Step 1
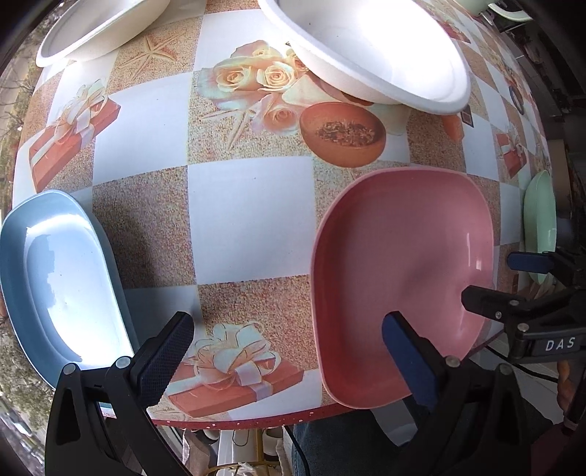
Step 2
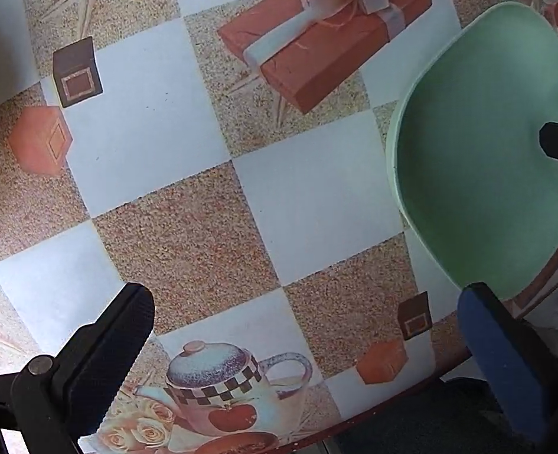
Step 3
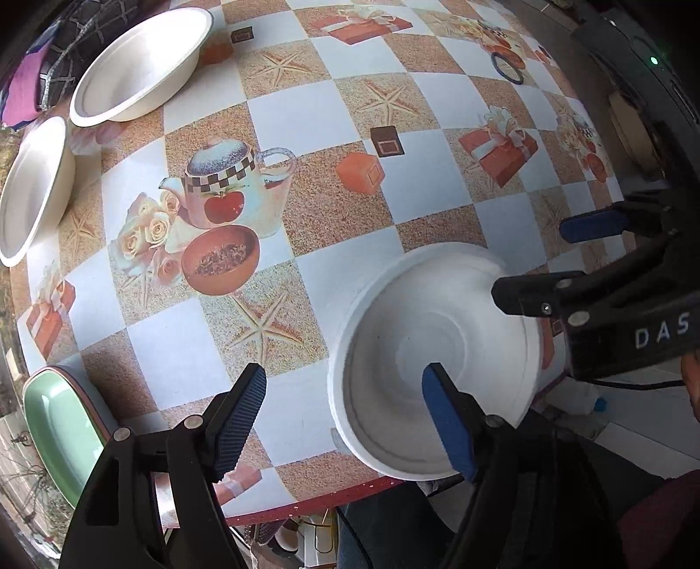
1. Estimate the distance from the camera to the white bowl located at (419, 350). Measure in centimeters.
16.2
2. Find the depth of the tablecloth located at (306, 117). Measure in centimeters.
15.0
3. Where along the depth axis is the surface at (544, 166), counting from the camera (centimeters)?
18.1
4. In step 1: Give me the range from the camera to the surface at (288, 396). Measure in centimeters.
13.5
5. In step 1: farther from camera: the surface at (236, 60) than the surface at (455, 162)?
no
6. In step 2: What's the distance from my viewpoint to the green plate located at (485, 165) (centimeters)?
17.7
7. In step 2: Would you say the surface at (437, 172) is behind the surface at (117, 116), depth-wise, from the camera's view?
yes
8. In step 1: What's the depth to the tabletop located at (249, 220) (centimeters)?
11.4
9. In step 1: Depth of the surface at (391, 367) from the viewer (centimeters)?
12.9
